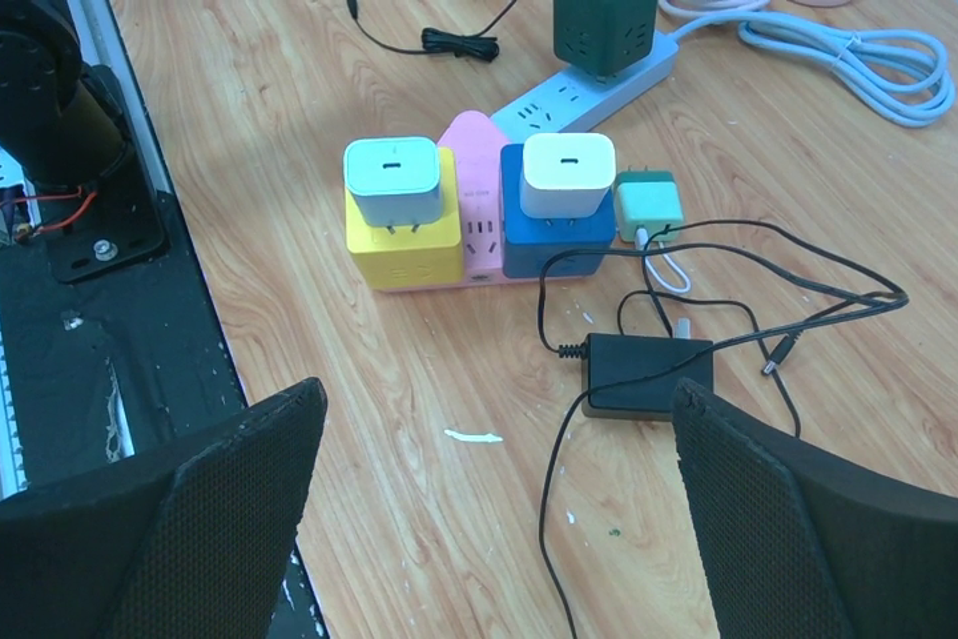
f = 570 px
**For the black power adapter at (626, 358) and the white power strip at (574, 100), whose distance to the camera is larger?**
white power strip

**Quick check: the plug at (566, 159) wider than 0.8 inches? (Y/N)**
Y

**Find the real distance, not the image one, between the plug at (566, 159) and the white power strip at (574, 100). (in inches) Round it.**
7

